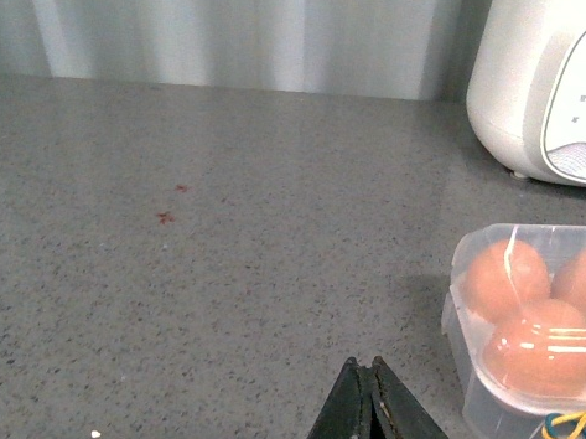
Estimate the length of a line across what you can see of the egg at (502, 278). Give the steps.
True size ≈ 4.1 cm
Endpoints: (465, 296), (543, 259)
Size in the image = sqrt((543 - 465)^2 + (296 - 259)^2) = 86 px
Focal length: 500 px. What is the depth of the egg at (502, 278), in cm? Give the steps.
Distance from the camera = focal length * true size / size in the image = 500 * 4.1 / 86 = 23.8 cm
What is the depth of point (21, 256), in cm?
31.7
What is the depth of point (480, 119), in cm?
46.1
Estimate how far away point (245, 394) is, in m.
0.232
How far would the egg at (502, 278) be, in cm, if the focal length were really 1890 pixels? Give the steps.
Distance from the camera = focal length * true size / size in the image = 1890 * 4.1 / 86 = 90.1 cm
